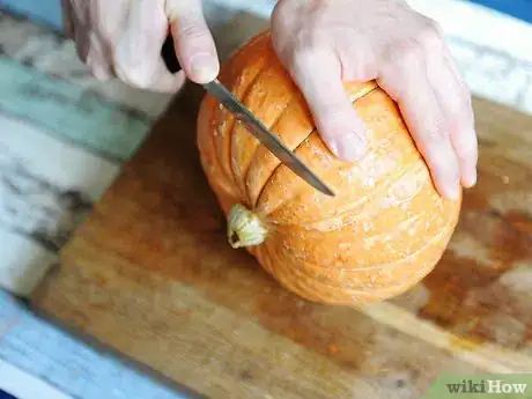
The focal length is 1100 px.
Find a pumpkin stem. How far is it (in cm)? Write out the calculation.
Pixel: (244, 228)
Edges: (231, 208), (257, 244)
Span in pixels = sqrt((257 - 231)^2 + (244 - 208)^2) = 44 px
Physical span: about 2.7 cm
Distance = focal length * physical span / span in pixels = 1100 * 2.7 / 44 = 67.5 cm
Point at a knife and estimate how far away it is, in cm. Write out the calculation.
Pixel: (249, 123)
Edges: (163, 44), (332, 194)
Span in pixels = sqrt((332 - 163)^2 + (194 - 44)^2) = 226 px
Physical span: about 13.0 cm
Distance = focal length * physical span / span in pixels = 1100 * 13.0 / 226 = 63.3 cm
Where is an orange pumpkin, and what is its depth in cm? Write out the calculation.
Pixel: (309, 220)
Edges: (207, 95), (420, 278)
Span in pixels = sqrt((420 - 207)^2 + (278 - 95)^2) = 281 px
Physical span: about 17.0 cm
Distance = focal length * physical span / span in pixels = 1100 * 17.0 / 281 = 66.5 cm
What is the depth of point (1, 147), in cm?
84.4
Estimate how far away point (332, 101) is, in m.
0.623
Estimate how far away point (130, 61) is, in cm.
66.4
